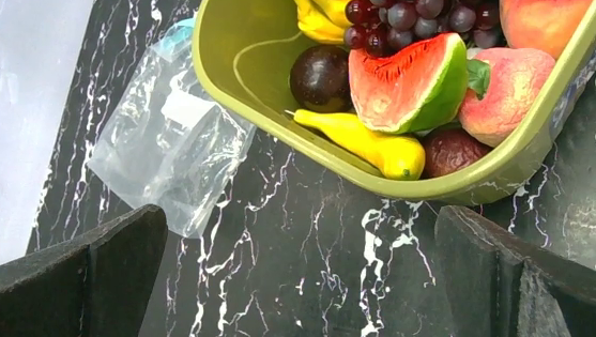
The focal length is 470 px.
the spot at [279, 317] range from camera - 466 millimetres
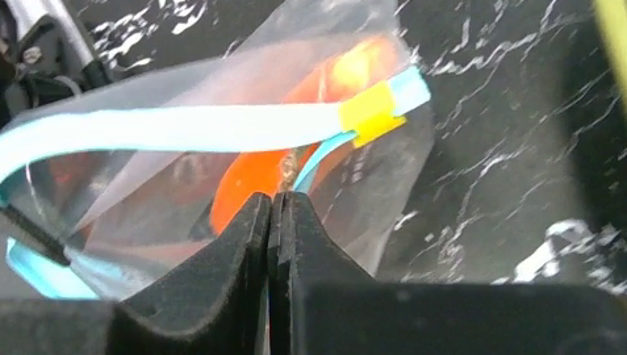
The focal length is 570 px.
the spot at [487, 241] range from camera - 356 millimetres
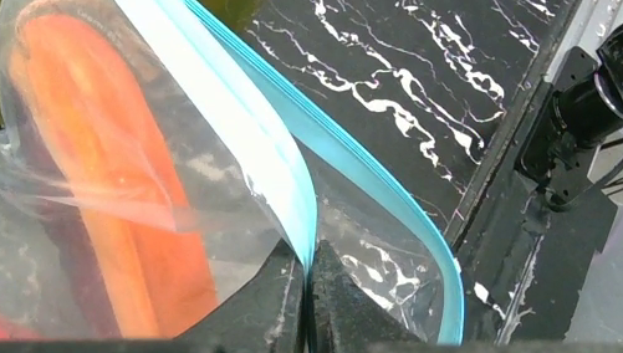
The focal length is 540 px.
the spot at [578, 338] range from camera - 449 millimetres
